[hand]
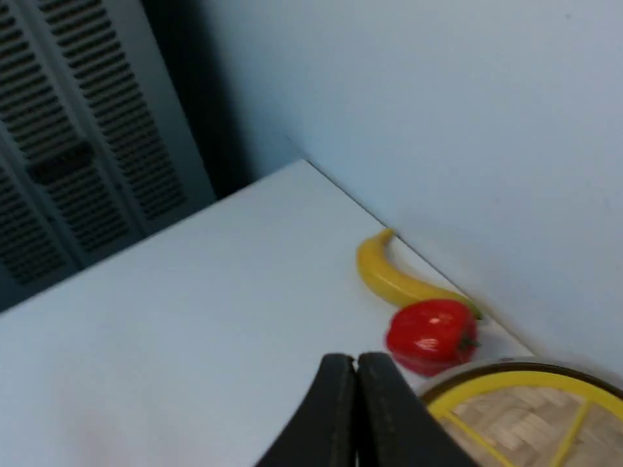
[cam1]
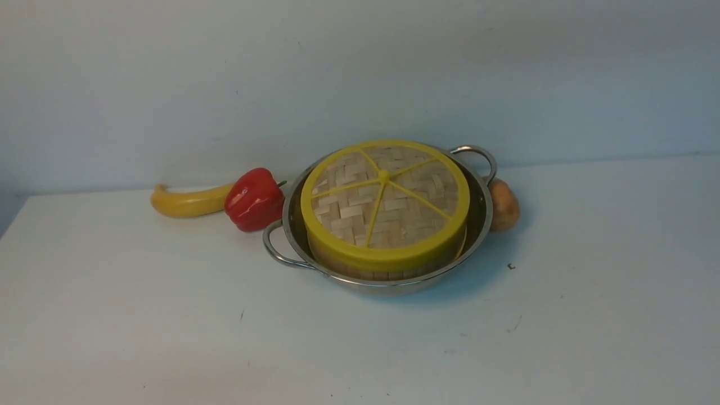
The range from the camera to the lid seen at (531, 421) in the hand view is 0.478 m.
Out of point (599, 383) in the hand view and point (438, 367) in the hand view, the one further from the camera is point (438, 367) in the hand view.
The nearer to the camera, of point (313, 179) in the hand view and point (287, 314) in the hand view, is point (287, 314) in the hand view.
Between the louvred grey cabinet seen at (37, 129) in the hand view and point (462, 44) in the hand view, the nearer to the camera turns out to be point (462, 44) in the hand view.
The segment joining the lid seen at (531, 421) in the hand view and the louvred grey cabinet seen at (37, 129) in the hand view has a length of 0.738 m.
